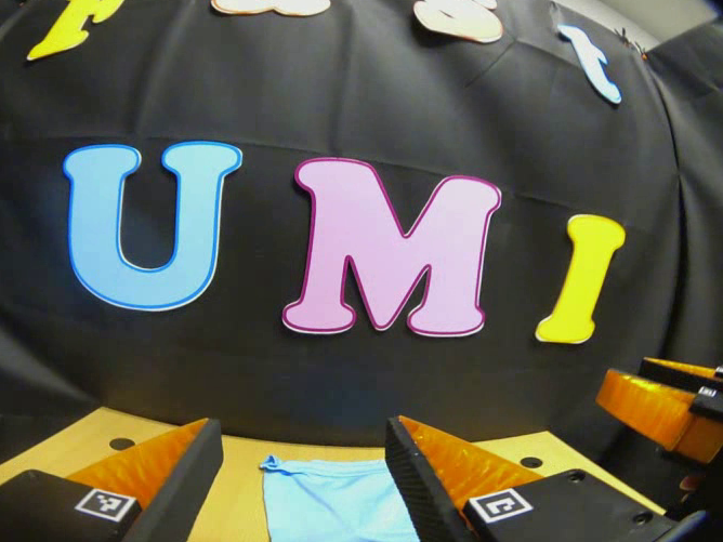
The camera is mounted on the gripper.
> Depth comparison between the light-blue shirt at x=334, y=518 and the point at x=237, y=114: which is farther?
The point at x=237, y=114
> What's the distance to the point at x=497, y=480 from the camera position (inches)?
3 in
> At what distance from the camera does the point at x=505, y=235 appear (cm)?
59 cm
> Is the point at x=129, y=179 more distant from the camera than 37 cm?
Yes
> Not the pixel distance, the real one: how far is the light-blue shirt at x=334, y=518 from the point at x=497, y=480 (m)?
0.49 m
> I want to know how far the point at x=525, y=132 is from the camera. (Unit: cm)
57 cm
